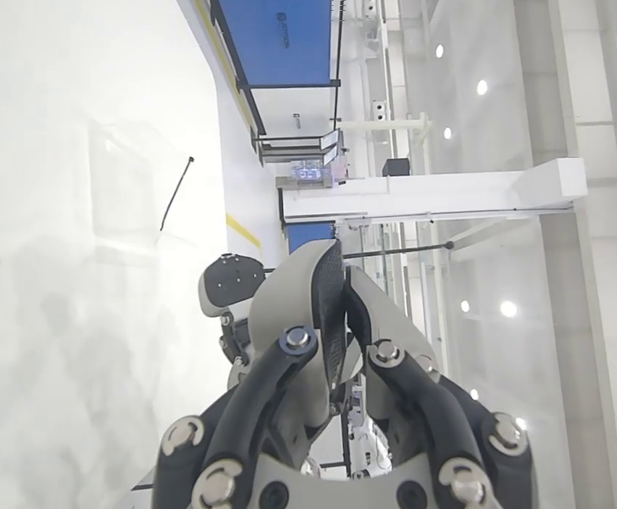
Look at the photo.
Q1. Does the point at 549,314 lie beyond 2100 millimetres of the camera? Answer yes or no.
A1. yes

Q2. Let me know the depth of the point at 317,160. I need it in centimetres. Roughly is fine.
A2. roughly 399 centimetres

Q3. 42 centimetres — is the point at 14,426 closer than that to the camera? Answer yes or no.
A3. yes

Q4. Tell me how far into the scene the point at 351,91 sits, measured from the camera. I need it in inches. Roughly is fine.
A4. roughly 184 inches

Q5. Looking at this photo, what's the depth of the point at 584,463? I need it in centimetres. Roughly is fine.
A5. roughly 279 centimetres

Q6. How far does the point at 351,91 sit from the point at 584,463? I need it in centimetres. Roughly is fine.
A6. roughly 515 centimetres

